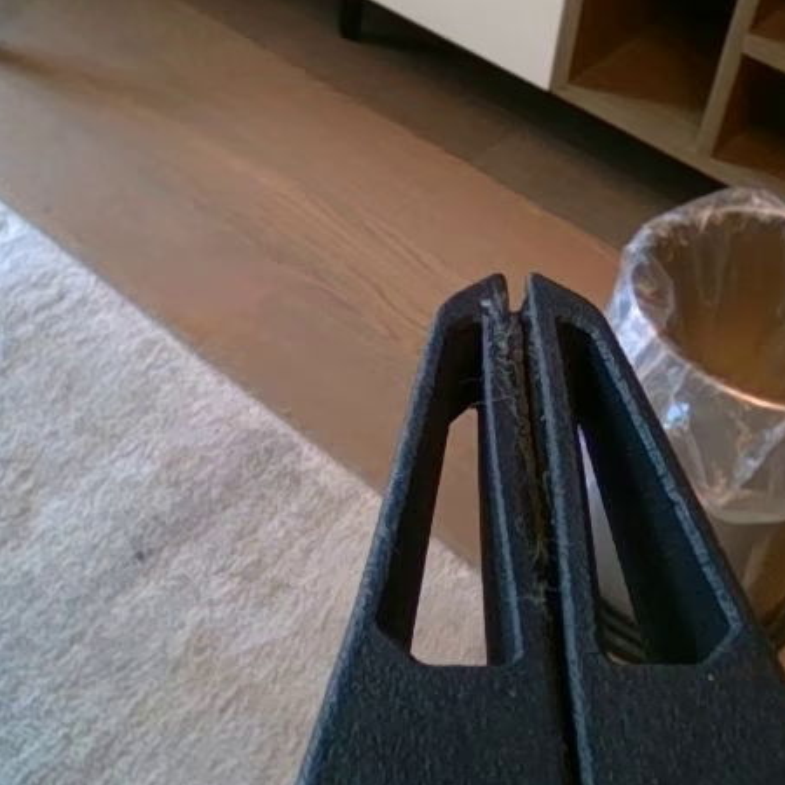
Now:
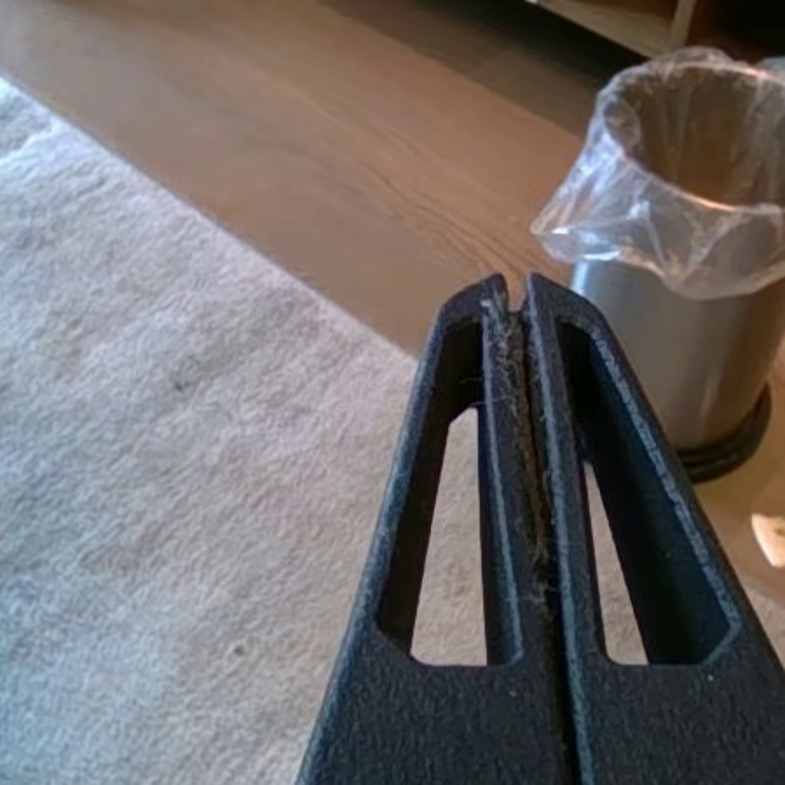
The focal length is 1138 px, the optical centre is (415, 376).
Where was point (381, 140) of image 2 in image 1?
[374, 242]
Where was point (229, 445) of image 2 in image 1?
[195, 631]
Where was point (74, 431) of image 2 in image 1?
[18, 614]
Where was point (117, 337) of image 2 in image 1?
[72, 492]
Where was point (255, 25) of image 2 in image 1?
[238, 103]
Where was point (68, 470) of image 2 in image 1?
[10, 664]
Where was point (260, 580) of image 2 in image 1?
out of view
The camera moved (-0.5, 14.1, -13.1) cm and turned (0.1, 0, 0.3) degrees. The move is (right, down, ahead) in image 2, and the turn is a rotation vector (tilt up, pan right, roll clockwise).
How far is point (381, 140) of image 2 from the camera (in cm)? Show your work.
Same point in image 1: (374, 242)
Lens distortion: small
Corrected for the turn = (374, 242) rotated by (-0.1, 0, -0.3) degrees = (373, 244)
Shift in y = 244 − 140 = 104 px
Pixels from centre = 244 − 376 = -132 px
Depth = (focal length × move down − pixels from centre × move ahead) ÷ shift = (1138 × 14.1 − (-132) × (-13.1)) ÷ 104 = (16045.8 − 1729.2) ÷ 104 = 14316.6 ÷ 104 = 137.7 cm
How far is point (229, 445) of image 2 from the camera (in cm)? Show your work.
Same point in image 1: (195, 631)
Lens distortion: small
Corrected for the turn = (195, 631) rotated by (-0.1, 0, -0.3) degrees = (196, 634)
Shift in y = 634 − 445 = 189 px
Pixels from centre = 634 − 376 = 258 px
Depth = (focal length × move down − pixels from centre × move ahead) ÷ shift = (1138 × 14.1 − 258 × (-13.1)) ÷ 189 = (16045.8 − (-3379.8)) ÷ 189 = 19425.6 ÷ 189 = 102.8 cm
